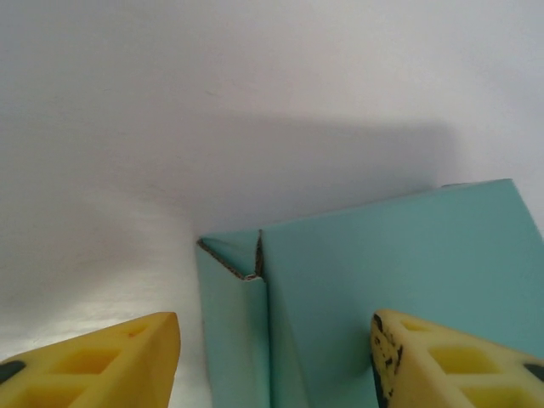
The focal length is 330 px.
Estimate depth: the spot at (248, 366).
I'd estimate 9.4 centimeters.

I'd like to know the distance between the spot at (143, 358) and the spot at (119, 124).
Approximately 6.6 centimeters.

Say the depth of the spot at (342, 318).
The camera is 9.1 centimeters from the spot at (342, 318).

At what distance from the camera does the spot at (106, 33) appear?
Its depth is about 9.4 centimeters.

